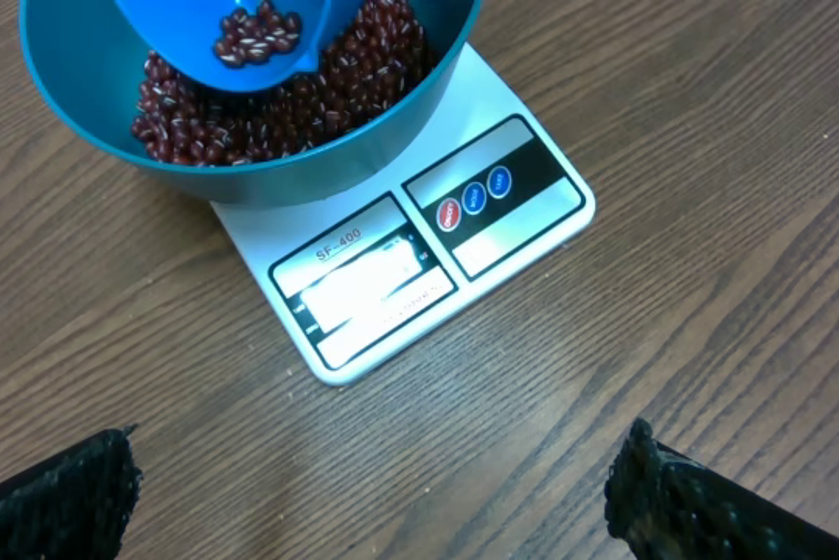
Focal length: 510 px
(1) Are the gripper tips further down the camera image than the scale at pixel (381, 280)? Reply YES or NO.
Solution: YES.
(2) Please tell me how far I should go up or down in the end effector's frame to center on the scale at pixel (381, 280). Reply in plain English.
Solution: For the arm to point straight at the scale at pixel (381, 280), its up/down shift in the gripper frame is 0.027 m down.
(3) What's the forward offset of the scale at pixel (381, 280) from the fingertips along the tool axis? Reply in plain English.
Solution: The forward distance from the fingertips along the tool axis to the scale at pixel (381, 280) is 0.133 m.
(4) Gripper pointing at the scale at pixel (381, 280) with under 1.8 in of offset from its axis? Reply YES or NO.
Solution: YES
